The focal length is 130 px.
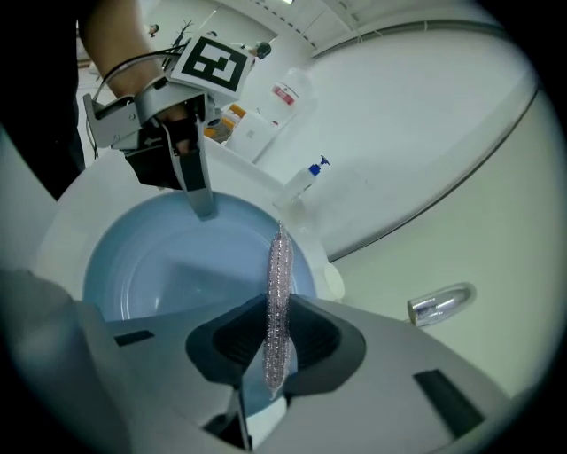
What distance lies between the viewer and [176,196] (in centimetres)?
12.5

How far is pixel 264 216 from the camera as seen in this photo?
179 mm

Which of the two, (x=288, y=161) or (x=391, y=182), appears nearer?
(x=391, y=182)

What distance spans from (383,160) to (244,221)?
0.394 m

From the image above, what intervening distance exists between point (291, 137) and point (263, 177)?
0.538 metres

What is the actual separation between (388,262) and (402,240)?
0.081m

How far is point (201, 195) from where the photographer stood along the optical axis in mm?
126

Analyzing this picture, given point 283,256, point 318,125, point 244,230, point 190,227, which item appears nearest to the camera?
point 283,256

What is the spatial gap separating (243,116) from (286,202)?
0.900m

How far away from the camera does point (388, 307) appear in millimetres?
287

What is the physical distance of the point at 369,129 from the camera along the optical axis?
0.347m

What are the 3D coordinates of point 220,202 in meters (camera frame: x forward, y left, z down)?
(0.158, 0.077, -0.032)

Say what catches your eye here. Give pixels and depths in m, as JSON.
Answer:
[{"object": "scrubber", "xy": [281, 285], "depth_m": 0.099}]

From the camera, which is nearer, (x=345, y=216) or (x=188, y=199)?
(x=188, y=199)

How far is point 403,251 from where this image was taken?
31.2 centimetres

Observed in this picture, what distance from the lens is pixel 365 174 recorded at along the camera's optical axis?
32.8cm

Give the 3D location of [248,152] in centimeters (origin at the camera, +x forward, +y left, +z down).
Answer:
(103.1, 28.2, -63.8)

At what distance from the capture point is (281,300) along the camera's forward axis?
0.314ft
